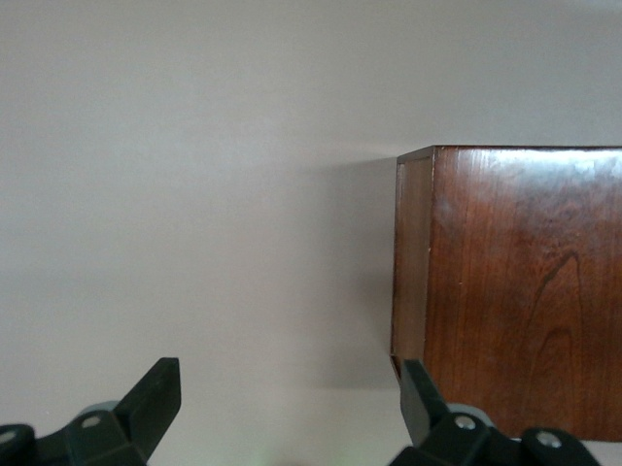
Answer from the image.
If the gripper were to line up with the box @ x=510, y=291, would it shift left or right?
right
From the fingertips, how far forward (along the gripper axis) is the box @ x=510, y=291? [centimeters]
~25.5 cm
